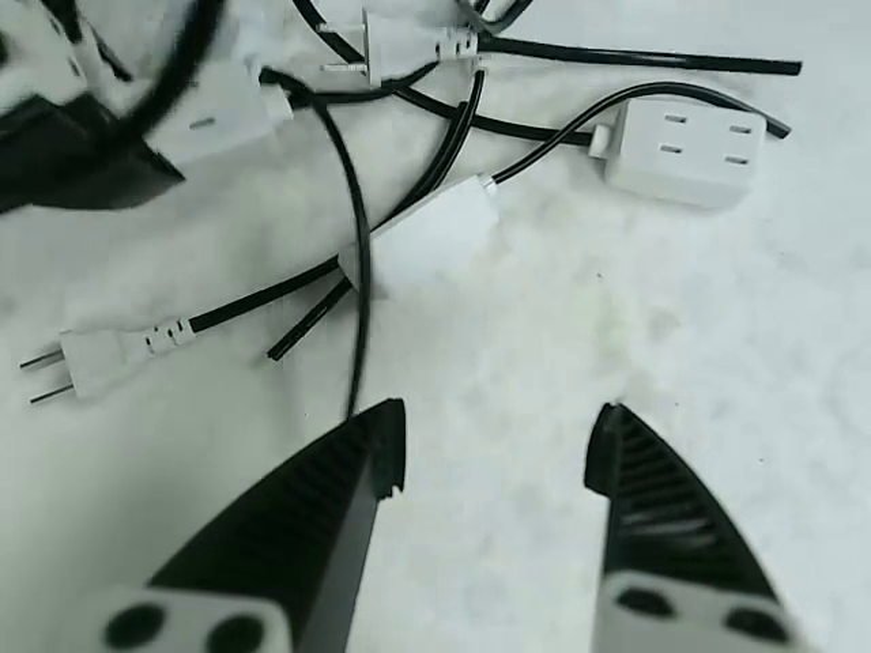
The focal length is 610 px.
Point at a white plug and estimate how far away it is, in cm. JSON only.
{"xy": [102, 359], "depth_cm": 20.2}
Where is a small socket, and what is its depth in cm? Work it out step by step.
Location: (429, 231)
Edges: (415, 204), (455, 267)
Apparent size = √((455 − 415)² + (267 − 204)²) = 75 px
Real size ≈ 2.4 cm
Distance from the camera = focal length × real size ÷ apparent size = 610 × 2.4 ÷ 75 = 19.5 cm
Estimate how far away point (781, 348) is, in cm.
21.3
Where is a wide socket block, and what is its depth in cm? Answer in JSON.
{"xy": [687, 143], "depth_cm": 20.7}
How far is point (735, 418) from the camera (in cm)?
20.7
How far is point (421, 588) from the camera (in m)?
0.192
